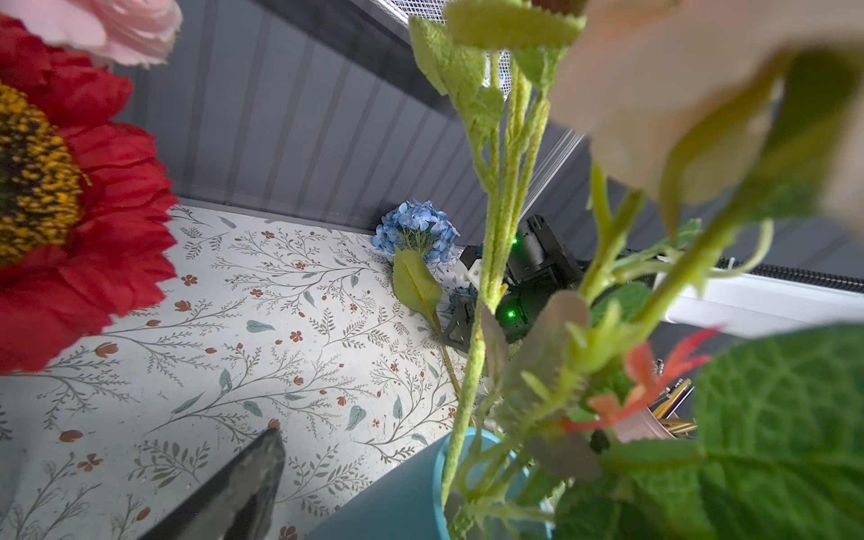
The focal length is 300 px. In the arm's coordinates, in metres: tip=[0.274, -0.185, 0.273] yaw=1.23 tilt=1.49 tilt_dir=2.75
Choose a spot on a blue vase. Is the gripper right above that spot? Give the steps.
Blue vase: pixel (397, 510)
Going straight down, the gripper lands at: (429, 445)
Gap right in the image ≈ 0.022 m, after correcting for the viewing angle (in raw pixels, the point is left of the landing spot)
Gap up in the image ≈ 0.012 m, after correcting for the viewing angle (in raw pixels, the point is below the landing spot)
Image right, in the arm's axes = (cos(yaw), sin(yaw)) = (cos(1.23), sin(1.23)) = (0.334, 0.942)
Image up, in the arm's axes = (-sin(yaw), cos(yaw)) = (-0.942, 0.334)
Move = gap right × image right + gap up × image up = 0.022 × (0.334, 0.942) + 0.012 × (-0.942, 0.334) = (-0.004, 0.025) m
Goal = tip + move = (0.274, -0.185) + (-0.004, 0.025) = (0.270, -0.160) m
Distance to move = √((-0.004)² + 0.025²) = 0.025 m
Lined up (within 0.02 m)? 0.025 ≥ 0.02, so no
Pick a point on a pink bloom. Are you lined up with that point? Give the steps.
Pink bloom: pixel (127, 30)
Going straight down, the gripper lands at: (429, 445)
Gap right in the image ≈ -0.134 m
Gap up in the image ≈ 0.067 m
Image right, in the arm's axes = (cos(yaw), sin(yaw)) = (cos(1.23), sin(1.23)) = (0.334, 0.942)
Image up, in the arm's axes = (-sin(yaw), cos(yaw)) = (-0.942, 0.334)
Move = gap right × image right + gap up × image up = -0.134 × (0.334, 0.942) + 0.067 × (-0.942, 0.334) = (-0.108, -0.104) m
Goal = tip + move = (0.274, -0.185) + (-0.108, -0.104) = (0.166, -0.289) m
Distance to move = √((-0.108)² + (-0.104)²) = 0.150 m
Lined up (within 0.02 m)? 0.150 ≥ 0.02, so no
